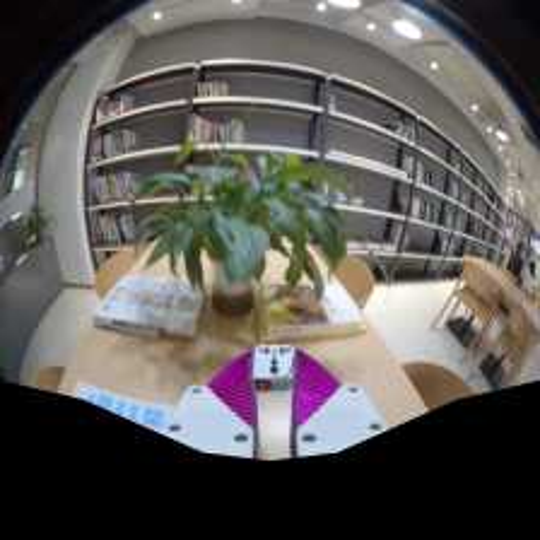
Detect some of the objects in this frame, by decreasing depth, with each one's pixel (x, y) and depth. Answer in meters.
- book: [408, 162], 1.651 m
- book: [128, 227], 1.611 m
- wooden chair: [353, 273], 0.823 m
- wooden chair: [119, 263], 0.693 m
- book: [285, 312], 0.417 m
- book: [141, 304], 0.390 m

